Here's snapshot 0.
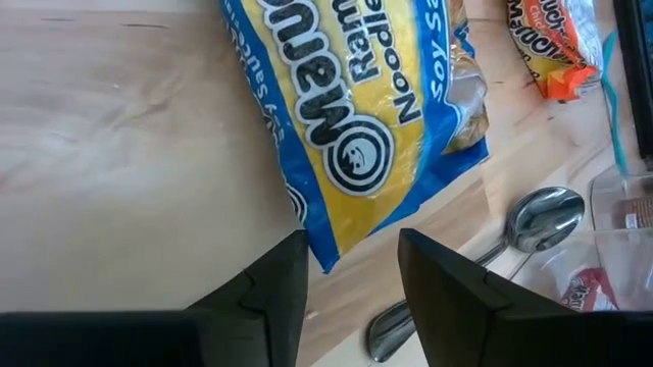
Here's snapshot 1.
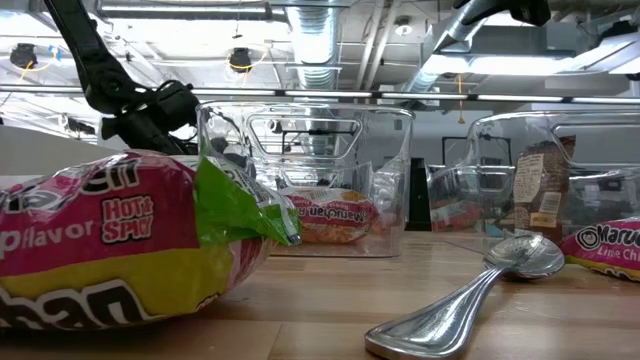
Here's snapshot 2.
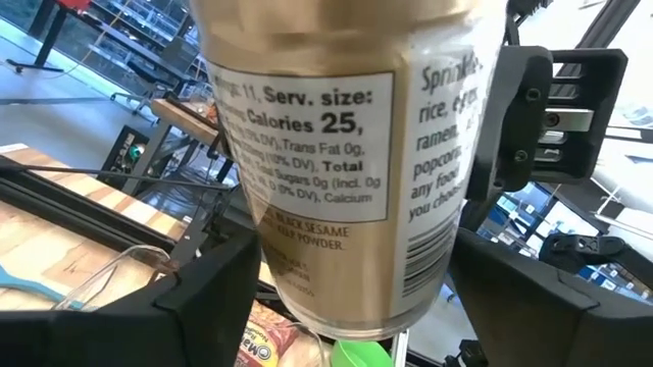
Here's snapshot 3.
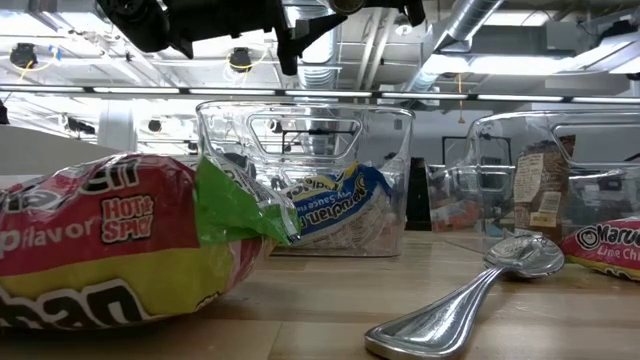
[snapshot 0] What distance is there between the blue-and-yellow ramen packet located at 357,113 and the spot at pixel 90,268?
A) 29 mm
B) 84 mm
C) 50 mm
B
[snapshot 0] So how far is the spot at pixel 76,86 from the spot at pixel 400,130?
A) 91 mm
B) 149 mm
A
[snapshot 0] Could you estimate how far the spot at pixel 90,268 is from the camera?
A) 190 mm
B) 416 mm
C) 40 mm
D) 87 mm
D
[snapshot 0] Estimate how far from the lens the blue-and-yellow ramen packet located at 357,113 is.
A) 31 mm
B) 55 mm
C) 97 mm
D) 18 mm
C
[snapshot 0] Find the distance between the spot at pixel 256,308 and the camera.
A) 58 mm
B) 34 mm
A
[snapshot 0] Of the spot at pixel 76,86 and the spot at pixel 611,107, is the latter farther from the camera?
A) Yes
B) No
A
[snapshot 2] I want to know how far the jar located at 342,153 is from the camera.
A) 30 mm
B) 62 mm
B
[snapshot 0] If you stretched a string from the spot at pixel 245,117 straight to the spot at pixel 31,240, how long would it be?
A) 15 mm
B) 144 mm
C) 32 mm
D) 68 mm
D
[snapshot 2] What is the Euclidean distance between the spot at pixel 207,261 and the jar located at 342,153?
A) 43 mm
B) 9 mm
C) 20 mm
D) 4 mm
A
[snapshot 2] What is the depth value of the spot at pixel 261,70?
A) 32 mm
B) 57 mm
B
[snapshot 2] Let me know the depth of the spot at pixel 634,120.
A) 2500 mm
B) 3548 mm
A
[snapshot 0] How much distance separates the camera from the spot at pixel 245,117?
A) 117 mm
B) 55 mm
A
